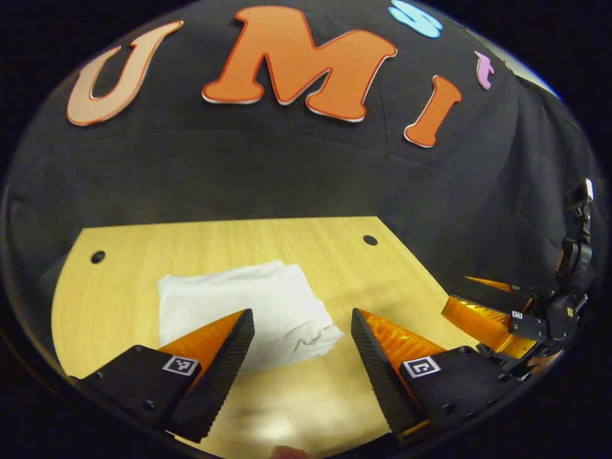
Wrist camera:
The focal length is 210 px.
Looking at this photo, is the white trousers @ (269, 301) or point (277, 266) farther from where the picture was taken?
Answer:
It would be point (277, 266).
